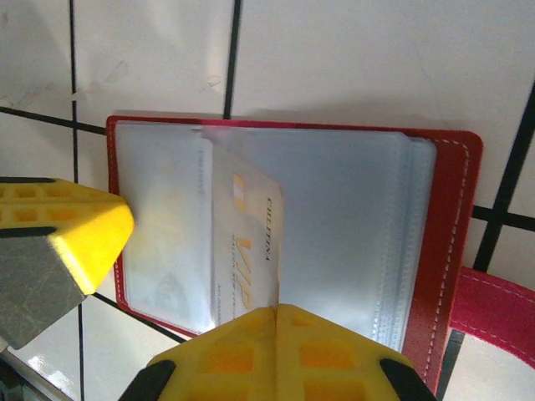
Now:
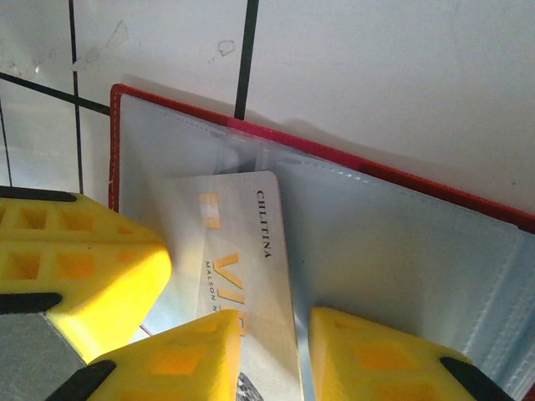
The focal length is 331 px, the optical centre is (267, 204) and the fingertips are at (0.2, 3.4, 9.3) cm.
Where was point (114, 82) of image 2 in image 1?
[109, 113]
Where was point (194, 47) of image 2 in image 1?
[186, 80]
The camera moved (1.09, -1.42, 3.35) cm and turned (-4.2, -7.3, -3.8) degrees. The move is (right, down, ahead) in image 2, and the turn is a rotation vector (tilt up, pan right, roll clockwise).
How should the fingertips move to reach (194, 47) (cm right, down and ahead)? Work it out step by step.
In image 1: (186, 80)
Lens distortion: small
Without the rotation = (186, 80) rotated by (4.2, 7.3, 3.8) degrees = (237, 51)
Parallax in x = 237 - 194 = 43 px
Pixels from centre = 237 - 267 = -30 px
Depth = (focal length * move right - pixels from centre * move ahead) / parallax = (331 * 1.09 - (-30) * 3.35) / 43 = (360.79 - (-100.5)) / 43 = 461.29 / 43 = 10.7 cm
Right of the camera = (x - centre x) * depth / focal length = (194 - 267) * 10.7 / 331 = -2.4 cm
Down from the camera = (y - centre y) * depth / focal length = (47 - 204) * 10.7 / 331 = -5.1 cm
From the fingertips = (right, down, depth) - fingertips = (-2.4, -5.1, 10.7) - (0.2, 3.4, 9.3) = (-2.6, -8.5, 1.4) cm
Between the fingers? no
